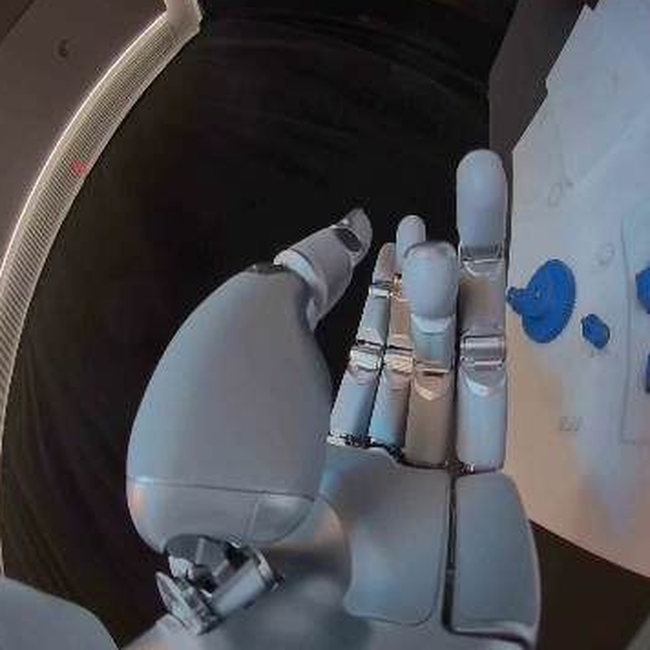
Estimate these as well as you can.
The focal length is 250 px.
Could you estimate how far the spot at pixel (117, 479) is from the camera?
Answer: 57.7 cm.
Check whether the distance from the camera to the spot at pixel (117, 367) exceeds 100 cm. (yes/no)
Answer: No.
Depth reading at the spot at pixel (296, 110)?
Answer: 78.1 cm.
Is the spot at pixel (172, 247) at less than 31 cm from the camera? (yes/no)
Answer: No.
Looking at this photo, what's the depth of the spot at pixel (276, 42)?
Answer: 90.5 cm.
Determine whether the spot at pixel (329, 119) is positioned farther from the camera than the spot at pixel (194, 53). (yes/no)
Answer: No.
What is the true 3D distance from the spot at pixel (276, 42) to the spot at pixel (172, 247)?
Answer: 99.2 cm.
